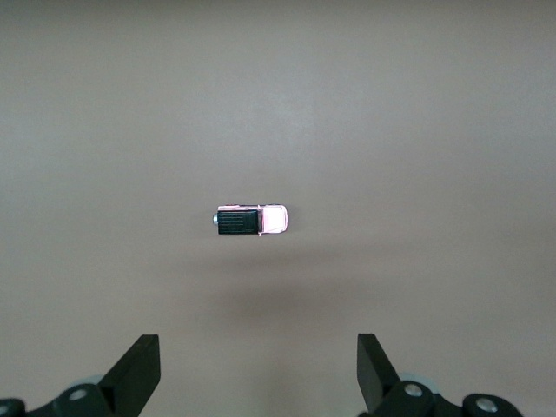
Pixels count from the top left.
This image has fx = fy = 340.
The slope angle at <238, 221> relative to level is 2°.
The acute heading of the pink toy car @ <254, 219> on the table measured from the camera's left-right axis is 0°.
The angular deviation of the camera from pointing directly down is 7°.
